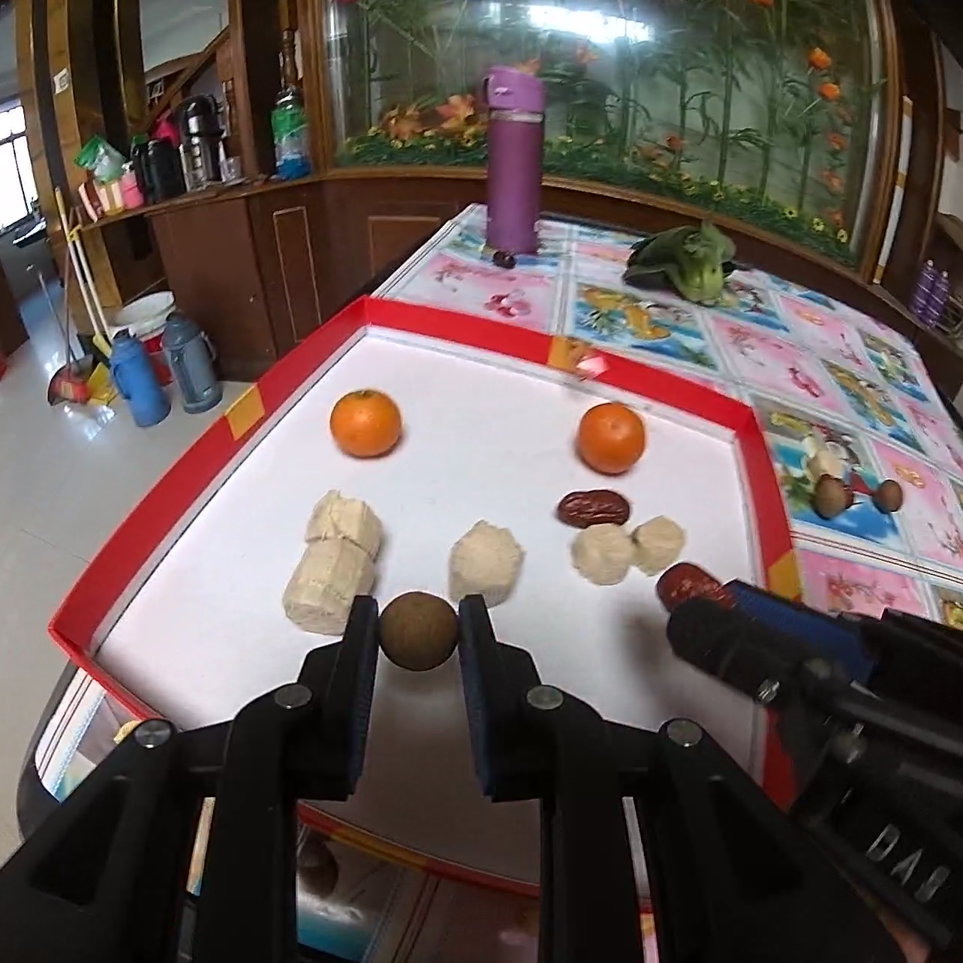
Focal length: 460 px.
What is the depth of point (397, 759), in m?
0.127
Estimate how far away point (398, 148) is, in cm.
107.2
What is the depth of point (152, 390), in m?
1.406
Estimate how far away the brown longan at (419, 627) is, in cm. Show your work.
True size ≈ 2.0 cm
Opposite edges: (419, 591), (419, 671)
Size in pixels = 671 − 591 = 80 px
Depth = focal length × true size ÷ size in pixels = 460 × 2.0 ÷ 80 = 11.5 cm
